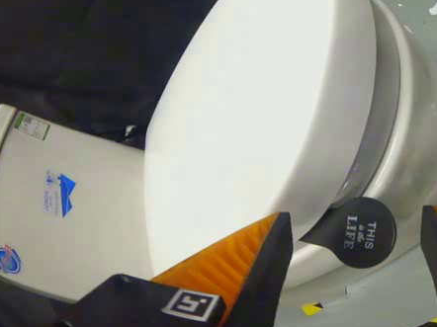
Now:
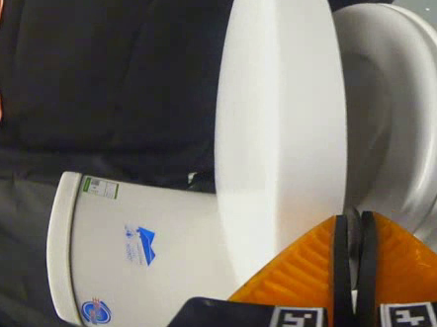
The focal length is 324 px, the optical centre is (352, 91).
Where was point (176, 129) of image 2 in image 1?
[122, 81]
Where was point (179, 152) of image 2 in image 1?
[121, 102]
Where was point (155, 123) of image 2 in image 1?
[103, 72]
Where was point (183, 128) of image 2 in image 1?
[129, 81]
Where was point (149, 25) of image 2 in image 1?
out of view
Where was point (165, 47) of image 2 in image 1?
out of view
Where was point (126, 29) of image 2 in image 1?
out of view
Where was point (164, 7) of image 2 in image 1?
out of view
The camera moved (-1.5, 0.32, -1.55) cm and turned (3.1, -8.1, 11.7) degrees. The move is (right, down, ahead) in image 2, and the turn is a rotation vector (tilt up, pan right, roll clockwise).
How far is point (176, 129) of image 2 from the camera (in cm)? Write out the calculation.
Match in image 1: (122, 81)
Lens distortion: too large to triangulate
Depth: about 103.9 cm
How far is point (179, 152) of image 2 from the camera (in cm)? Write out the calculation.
Match in image 1: (121, 102)
Lens distortion: too large to triangulate
Depth: about 110.5 cm
